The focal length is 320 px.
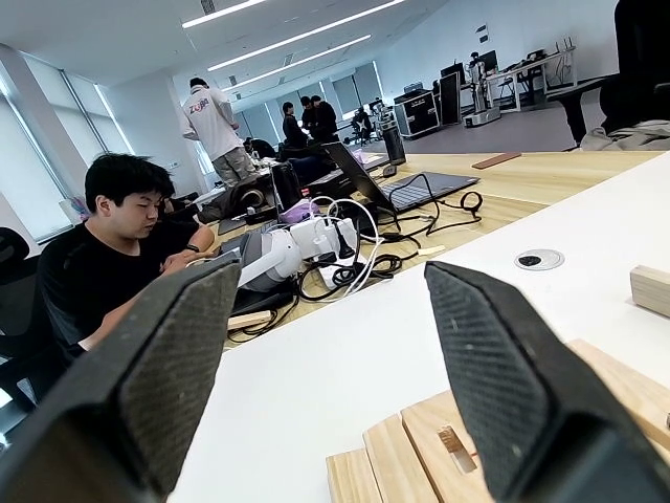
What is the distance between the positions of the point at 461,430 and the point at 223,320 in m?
0.233

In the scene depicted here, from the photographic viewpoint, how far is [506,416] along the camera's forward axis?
59mm

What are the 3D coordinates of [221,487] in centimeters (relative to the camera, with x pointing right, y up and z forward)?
(-10.6, -21.7, 30.2)

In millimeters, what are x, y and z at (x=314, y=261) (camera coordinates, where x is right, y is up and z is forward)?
(-39, -4, 670)

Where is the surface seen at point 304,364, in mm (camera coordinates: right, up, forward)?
(-39, -140, 422)

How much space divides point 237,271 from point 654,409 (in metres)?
0.290

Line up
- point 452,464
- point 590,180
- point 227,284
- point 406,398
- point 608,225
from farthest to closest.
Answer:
point 590,180 → point 608,225 → point 406,398 → point 452,464 → point 227,284

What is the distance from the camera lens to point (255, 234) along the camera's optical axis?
2.074 ft

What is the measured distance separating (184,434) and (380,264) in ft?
1.777

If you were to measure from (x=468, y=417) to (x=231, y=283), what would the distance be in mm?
71

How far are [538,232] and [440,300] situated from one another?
0.527 m

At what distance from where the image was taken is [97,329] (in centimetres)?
85.8

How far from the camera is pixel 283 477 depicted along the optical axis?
11.42 inches

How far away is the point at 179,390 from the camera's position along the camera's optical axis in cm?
6.7

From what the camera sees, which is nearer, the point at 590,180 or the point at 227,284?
the point at 227,284

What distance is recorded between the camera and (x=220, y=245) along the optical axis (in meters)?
1.287

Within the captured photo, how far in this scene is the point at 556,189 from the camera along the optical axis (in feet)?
2.159

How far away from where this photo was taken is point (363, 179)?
0.890 meters

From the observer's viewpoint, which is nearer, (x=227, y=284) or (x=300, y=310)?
(x=227, y=284)

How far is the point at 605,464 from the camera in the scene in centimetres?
4.3

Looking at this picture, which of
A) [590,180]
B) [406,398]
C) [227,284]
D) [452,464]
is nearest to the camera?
[227,284]

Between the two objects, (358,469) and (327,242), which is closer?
(358,469)

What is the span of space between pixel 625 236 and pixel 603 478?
1.744ft
